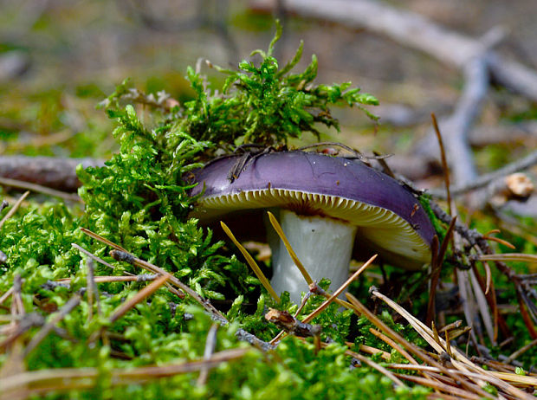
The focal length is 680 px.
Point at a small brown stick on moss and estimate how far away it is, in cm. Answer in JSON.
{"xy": [437, 270], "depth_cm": 23.9}
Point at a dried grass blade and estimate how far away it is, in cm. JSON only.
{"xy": [251, 263], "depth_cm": 22.1}
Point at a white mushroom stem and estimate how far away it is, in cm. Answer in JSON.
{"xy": [311, 252], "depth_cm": 22.9}
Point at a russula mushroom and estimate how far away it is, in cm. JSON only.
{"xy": [319, 213], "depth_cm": 22.7}
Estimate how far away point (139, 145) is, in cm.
21.7
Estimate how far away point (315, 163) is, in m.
0.206
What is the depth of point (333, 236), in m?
0.231
